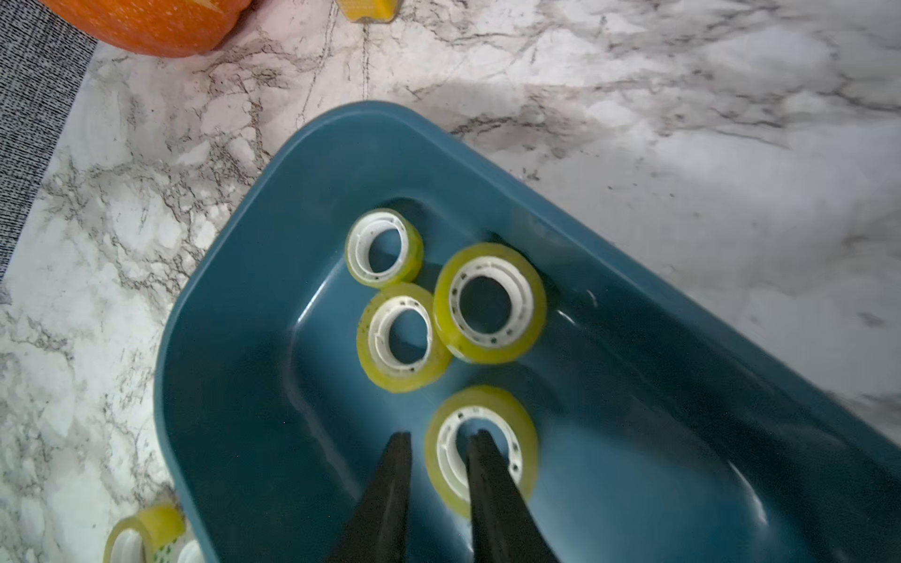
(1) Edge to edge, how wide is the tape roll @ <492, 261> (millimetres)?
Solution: 45 millimetres.
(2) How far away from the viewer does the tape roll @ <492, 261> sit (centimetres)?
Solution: 12.9 centimetres.
